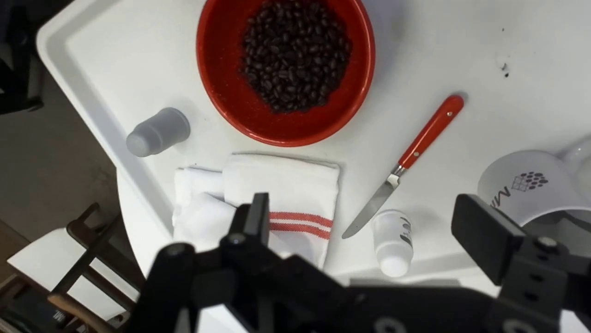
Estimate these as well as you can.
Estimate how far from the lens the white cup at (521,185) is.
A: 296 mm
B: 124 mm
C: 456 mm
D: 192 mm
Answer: A
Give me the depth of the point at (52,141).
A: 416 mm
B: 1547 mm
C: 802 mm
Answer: B
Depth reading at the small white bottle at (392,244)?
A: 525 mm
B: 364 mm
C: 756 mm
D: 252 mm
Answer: B
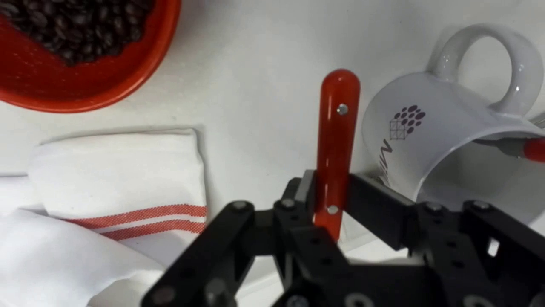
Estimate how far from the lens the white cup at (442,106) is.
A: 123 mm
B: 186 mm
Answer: B
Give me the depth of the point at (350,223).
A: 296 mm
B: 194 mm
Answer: A
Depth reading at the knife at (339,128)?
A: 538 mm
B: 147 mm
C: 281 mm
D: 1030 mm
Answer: B
